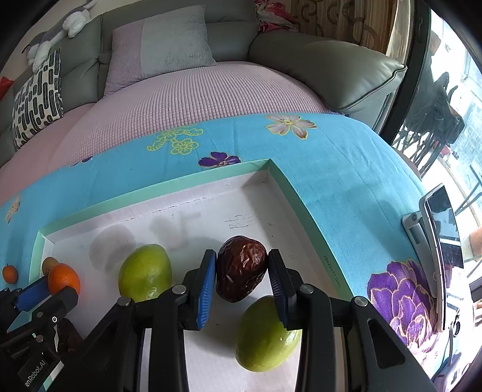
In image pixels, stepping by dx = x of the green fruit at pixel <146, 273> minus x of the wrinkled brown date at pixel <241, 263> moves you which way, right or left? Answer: left
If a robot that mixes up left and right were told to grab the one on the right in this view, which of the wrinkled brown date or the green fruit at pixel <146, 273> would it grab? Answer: the green fruit
